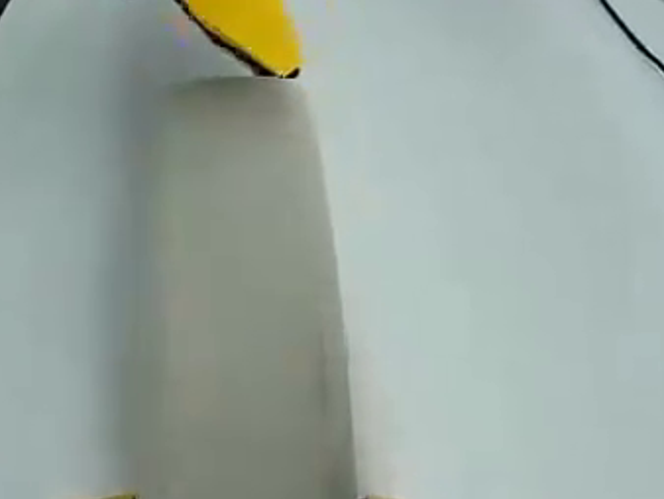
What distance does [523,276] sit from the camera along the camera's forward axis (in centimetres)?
15.9

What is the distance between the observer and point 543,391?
13.9 centimetres

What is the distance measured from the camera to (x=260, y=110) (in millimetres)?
144

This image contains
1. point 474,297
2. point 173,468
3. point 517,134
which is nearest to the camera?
point 173,468

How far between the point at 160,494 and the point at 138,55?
0.21 metres

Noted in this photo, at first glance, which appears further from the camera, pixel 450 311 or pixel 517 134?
pixel 517 134

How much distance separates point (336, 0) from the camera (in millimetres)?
228

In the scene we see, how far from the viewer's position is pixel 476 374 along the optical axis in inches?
5.47

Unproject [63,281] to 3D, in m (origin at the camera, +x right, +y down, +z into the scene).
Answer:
(-0.101, 0.009, 0.135)

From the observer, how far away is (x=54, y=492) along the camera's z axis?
101mm

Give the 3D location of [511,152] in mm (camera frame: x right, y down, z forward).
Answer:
(89, -49, 187)

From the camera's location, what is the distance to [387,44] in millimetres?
211

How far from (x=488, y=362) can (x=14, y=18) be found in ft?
1.26

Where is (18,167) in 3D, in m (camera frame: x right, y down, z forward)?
(-0.146, -0.047, 0.158)

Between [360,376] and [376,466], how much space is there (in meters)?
0.03

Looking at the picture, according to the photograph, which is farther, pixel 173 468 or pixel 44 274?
pixel 44 274

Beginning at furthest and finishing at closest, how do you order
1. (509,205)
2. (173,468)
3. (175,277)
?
(509,205)
(175,277)
(173,468)

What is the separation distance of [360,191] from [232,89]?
6.3 centimetres

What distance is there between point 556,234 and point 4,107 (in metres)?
0.29

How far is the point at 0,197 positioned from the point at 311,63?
16.5 centimetres

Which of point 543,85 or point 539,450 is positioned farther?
point 543,85

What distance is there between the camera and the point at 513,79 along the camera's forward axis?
0.703 feet

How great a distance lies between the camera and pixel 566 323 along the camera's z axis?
153 mm
